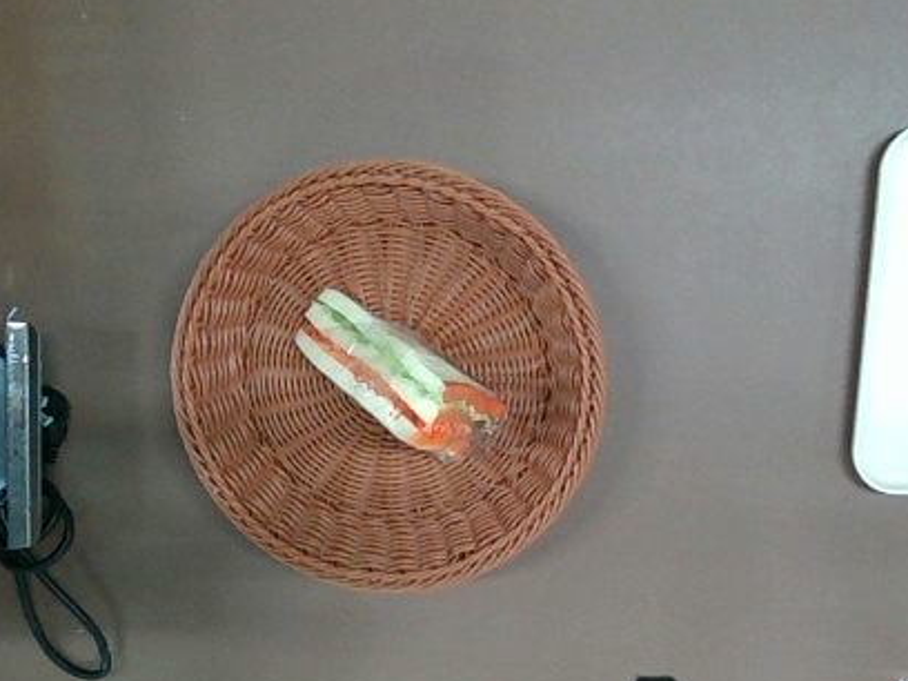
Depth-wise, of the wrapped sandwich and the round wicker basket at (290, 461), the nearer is the wrapped sandwich.
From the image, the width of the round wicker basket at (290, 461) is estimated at 28.9 cm.
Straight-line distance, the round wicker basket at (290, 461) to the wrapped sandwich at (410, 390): 15.8 cm.
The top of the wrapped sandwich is 13.1 cm above the table.
